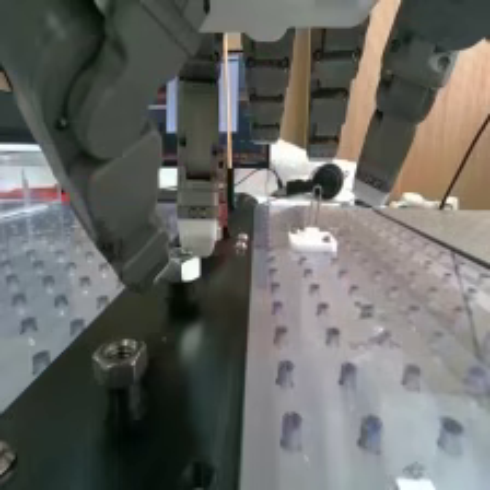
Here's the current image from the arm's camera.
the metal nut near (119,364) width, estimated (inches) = 0.5
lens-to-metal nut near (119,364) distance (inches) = 3.1
